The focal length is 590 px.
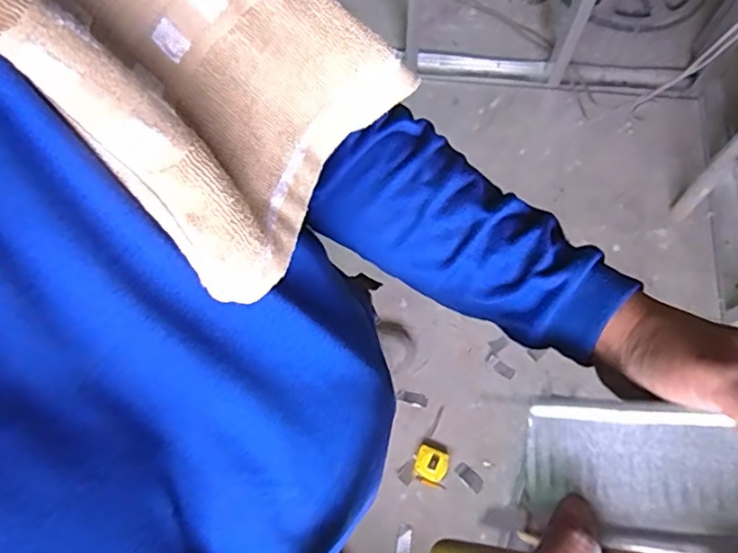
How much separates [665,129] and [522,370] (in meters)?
0.78

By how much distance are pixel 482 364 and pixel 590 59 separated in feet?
3.05

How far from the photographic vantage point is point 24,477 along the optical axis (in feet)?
0.63

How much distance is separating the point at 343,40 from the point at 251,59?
0.04m

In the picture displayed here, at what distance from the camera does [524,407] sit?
4.430ft

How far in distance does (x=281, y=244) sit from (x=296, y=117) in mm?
55

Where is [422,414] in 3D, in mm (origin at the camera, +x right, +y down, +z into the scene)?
(121, 311, 1345)

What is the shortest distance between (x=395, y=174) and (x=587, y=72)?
1495 mm

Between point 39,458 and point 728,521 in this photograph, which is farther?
point 728,521

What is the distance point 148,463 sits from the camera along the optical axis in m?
0.24

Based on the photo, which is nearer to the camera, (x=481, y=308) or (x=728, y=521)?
(x=728, y=521)

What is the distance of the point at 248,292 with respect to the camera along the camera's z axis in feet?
0.80

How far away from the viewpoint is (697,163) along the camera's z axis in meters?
1.57

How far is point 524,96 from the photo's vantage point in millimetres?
1650

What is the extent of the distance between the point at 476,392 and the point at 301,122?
120.1cm

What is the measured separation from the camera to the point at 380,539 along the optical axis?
127.8 centimetres

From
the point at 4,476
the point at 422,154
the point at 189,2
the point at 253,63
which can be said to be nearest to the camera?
the point at 4,476

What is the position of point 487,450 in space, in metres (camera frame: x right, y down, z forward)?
(0.260, 0.383, 1.309)

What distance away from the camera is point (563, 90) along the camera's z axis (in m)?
1.60

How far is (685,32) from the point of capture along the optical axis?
164.3 cm

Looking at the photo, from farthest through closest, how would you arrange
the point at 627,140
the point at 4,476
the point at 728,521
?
the point at 627,140, the point at 728,521, the point at 4,476

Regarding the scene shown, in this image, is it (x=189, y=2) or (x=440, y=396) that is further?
(x=440, y=396)

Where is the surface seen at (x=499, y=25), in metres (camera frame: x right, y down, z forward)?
(0.373, -0.720, 1.700)
